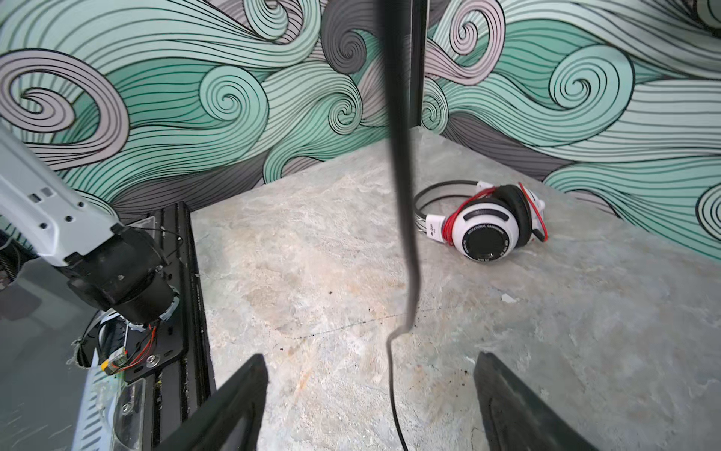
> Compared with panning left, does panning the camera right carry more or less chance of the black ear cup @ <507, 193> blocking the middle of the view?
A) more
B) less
A
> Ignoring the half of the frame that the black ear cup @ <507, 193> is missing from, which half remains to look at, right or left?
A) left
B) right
B
